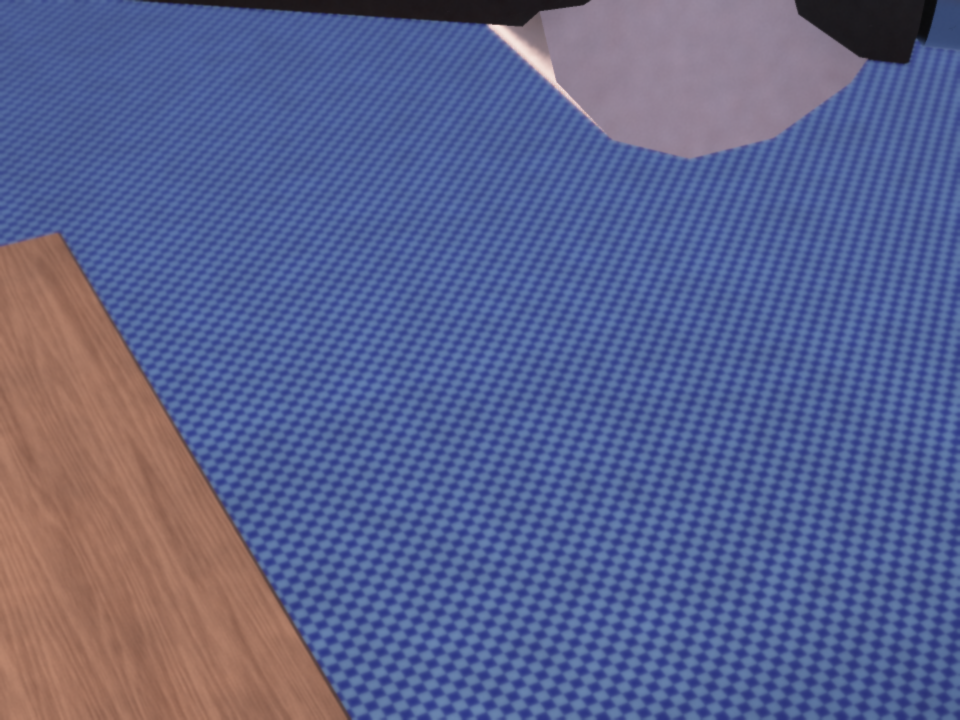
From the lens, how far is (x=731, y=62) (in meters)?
0.396

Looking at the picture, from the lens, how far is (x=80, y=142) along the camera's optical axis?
2.923 m

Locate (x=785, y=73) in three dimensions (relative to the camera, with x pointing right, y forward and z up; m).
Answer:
(0.068, 0.404, 0.064)

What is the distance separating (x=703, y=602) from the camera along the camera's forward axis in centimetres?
201.2

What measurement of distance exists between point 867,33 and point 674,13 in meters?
0.047

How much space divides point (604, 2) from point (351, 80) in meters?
2.761

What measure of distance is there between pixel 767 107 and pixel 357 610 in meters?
1.648

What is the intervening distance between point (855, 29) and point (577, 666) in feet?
5.201

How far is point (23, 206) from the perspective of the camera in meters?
2.756

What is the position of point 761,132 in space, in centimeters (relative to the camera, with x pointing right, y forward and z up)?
(6.4, 41.1, 5.2)

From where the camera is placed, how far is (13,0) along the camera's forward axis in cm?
339.0

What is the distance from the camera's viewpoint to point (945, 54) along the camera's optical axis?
10.325 feet

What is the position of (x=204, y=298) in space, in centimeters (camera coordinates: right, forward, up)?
(-38.6, 253.7, 8.6)

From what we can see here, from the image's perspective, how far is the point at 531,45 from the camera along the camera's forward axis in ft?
1.261

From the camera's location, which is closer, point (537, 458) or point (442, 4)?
point (442, 4)

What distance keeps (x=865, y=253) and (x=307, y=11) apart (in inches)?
93.27

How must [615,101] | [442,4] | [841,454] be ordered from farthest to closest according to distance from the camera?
[841,454]
[615,101]
[442,4]

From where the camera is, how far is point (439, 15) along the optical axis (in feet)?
1.147

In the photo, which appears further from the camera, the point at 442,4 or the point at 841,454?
the point at 841,454

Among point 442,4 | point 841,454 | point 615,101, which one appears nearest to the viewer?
point 442,4

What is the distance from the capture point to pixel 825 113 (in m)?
2.971

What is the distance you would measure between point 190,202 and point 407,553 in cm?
89.1
